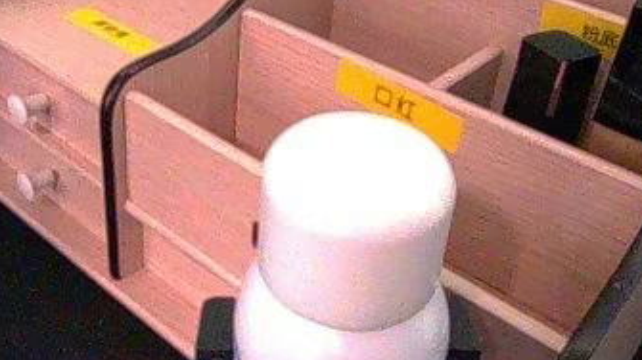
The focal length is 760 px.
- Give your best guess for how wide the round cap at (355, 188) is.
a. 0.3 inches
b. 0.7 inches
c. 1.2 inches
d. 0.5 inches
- c
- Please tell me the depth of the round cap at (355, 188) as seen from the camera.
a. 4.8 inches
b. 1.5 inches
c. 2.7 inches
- a
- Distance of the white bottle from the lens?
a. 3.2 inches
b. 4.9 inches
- b
